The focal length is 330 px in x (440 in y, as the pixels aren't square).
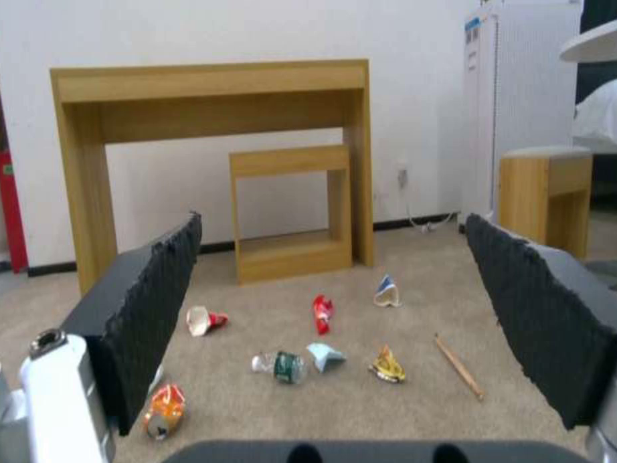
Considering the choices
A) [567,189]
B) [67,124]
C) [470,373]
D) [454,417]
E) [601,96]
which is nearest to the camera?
[454,417]

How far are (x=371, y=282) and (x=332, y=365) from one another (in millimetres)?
601

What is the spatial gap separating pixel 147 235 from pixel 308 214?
1058 millimetres

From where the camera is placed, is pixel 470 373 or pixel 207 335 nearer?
pixel 470 373

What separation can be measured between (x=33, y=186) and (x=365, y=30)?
7.314 feet

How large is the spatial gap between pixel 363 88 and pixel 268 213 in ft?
3.041

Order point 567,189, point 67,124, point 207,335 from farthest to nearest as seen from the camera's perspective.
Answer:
point 567,189
point 67,124
point 207,335

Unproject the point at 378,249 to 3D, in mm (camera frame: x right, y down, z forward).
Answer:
(427, 81, 1954)

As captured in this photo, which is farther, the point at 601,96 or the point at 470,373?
the point at 601,96

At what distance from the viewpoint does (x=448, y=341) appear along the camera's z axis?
1.014 metres

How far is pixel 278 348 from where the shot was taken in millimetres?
1050

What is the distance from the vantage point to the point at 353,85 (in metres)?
1.559

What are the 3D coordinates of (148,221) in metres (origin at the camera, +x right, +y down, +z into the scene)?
(-1.033, -0.047, 2.047)

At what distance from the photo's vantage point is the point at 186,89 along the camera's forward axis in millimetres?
1420

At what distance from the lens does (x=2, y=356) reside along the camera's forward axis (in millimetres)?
1126

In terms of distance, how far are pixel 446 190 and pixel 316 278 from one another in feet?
4.513

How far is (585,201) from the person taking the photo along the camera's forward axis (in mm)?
1540

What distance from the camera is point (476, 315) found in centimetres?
115.5

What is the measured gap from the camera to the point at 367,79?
1.564 m

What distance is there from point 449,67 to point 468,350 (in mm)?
1887

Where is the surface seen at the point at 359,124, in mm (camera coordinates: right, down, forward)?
(260, -416, 1642)

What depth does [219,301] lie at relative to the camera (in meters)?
1.419

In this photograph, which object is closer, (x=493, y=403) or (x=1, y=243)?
(x=493, y=403)
